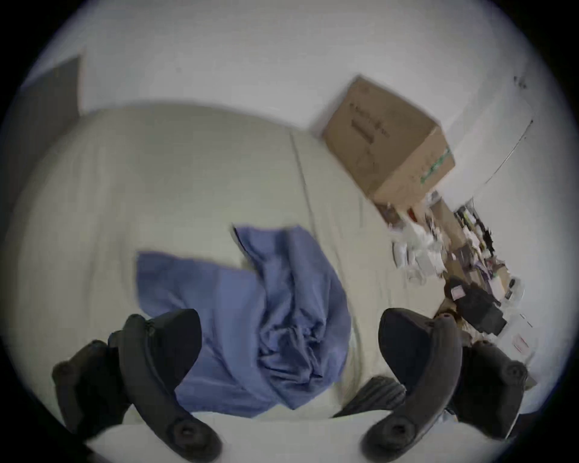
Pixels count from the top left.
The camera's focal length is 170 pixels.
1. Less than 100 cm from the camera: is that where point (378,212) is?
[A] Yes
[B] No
A
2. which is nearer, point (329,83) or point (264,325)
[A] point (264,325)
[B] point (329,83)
A
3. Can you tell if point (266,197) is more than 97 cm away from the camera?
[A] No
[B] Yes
A
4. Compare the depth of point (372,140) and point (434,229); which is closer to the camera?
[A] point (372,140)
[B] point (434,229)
A
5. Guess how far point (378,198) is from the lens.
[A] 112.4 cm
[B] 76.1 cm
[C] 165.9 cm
B
